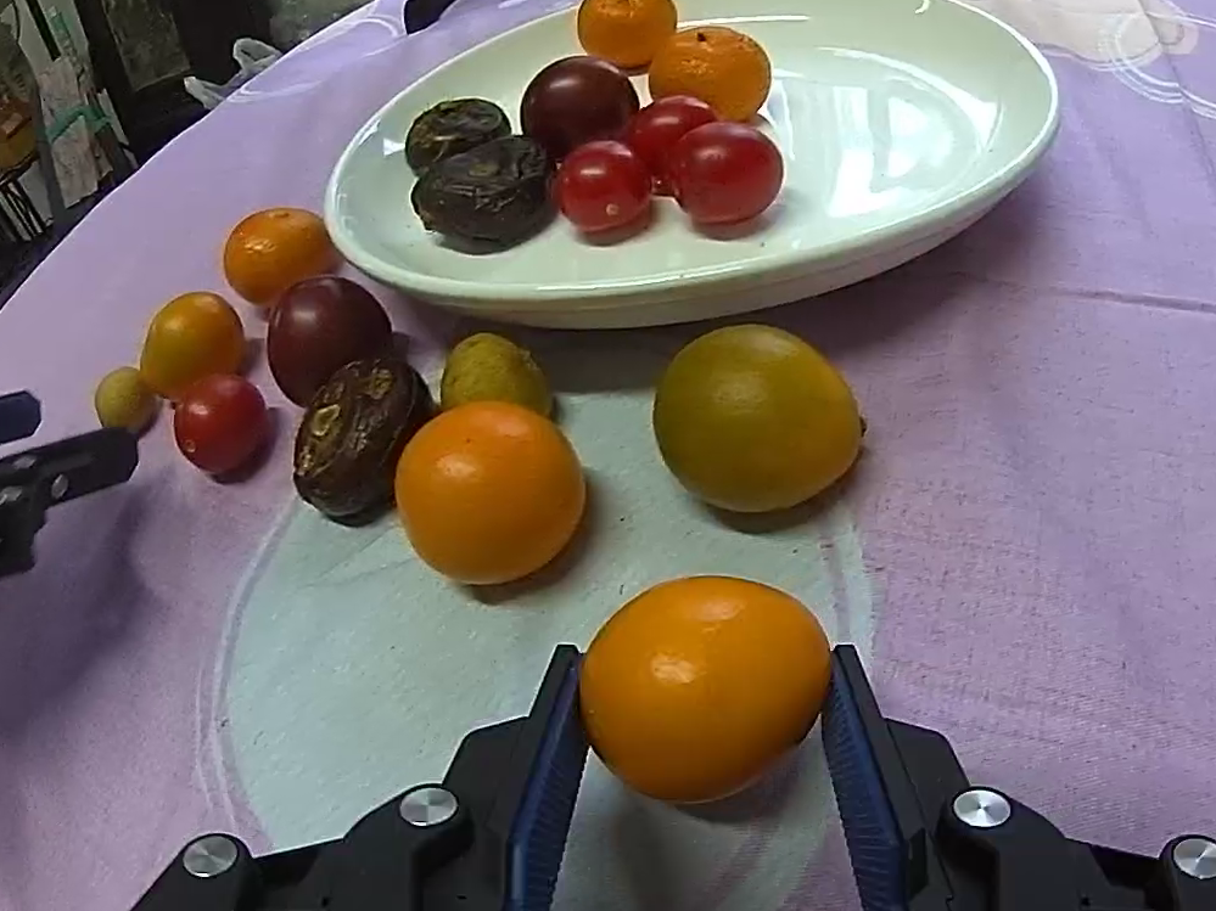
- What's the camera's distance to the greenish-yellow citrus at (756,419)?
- 138 millimeters.
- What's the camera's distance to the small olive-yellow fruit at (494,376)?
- 169 millimeters.
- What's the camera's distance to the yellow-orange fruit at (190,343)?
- 202 millimeters.
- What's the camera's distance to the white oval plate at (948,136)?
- 229 millimeters.
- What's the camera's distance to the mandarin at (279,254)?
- 228 millimeters.
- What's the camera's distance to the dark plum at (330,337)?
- 185 millimeters.
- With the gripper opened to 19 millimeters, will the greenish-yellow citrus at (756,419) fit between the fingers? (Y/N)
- N.
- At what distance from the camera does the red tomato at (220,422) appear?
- 181 millimeters.
